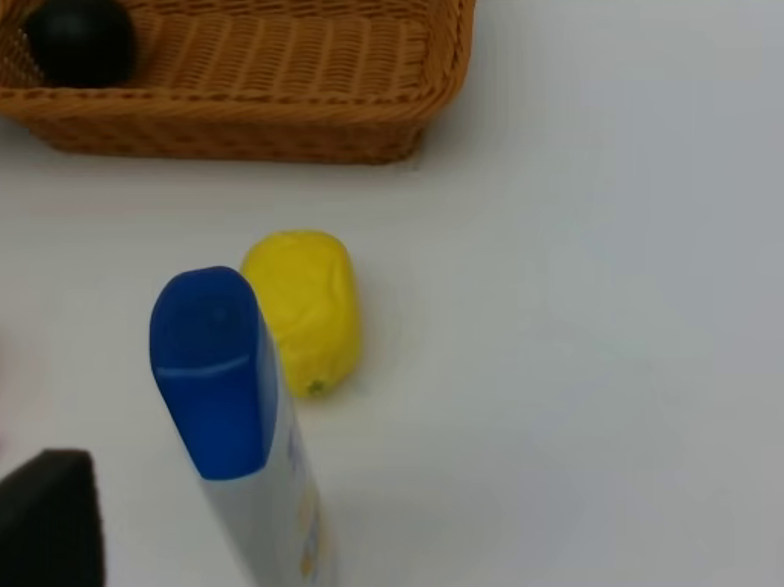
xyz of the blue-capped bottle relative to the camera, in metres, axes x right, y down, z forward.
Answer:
(-0.056, 0.024, 0.250)
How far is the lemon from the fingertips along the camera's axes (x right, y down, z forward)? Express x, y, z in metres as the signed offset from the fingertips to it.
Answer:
(-0.059, -0.025, 0.308)
